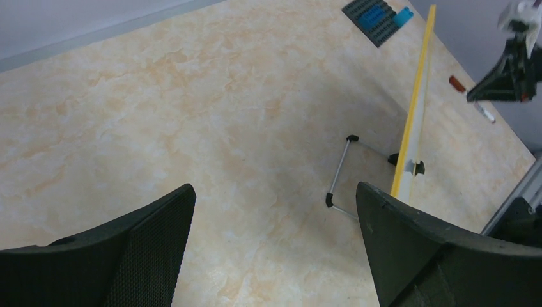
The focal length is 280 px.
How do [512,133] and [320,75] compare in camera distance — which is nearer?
[320,75]

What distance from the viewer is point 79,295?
2.52 inches

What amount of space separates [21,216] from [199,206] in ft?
0.752

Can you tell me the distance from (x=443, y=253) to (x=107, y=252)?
0.088 metres

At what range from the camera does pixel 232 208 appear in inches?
17.59

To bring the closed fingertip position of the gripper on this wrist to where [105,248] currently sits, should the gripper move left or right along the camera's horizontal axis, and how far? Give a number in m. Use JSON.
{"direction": "left", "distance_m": 0.045}

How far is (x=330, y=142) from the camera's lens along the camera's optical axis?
53.9 centimetres

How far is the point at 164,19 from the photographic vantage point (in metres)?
0.516

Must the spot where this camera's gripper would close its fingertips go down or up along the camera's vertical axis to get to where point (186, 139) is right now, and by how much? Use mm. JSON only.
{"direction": "up", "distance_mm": 42}

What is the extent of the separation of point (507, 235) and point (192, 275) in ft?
2.072

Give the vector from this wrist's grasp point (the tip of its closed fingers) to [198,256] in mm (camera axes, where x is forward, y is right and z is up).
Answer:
(262, -115, -134)

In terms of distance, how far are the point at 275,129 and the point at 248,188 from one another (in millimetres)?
123

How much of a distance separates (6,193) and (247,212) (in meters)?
0.329

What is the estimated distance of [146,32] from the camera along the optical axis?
498 millimetres

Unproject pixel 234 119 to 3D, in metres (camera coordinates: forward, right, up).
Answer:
(0.495, -0.074, 0.061)

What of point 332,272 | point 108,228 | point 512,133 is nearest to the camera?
point 108,228

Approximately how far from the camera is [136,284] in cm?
8.7

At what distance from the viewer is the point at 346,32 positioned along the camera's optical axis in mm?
643

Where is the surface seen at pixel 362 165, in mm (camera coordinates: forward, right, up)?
(545, 172, -23)

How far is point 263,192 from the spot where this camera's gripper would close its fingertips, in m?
0.324

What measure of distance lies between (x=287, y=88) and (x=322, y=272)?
0.343 m

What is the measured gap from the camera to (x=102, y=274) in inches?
2.79

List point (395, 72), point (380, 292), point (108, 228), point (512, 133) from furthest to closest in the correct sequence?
point (512, 133)
point (395, 72)
point (380, 292)
point (108, 228)

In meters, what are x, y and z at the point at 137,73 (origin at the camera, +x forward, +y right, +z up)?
(0.470, -0.236, 0.137)

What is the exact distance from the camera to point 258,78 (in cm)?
53.6

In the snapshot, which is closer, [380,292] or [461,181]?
[380,292]

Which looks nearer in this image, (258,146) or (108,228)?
(108,228)
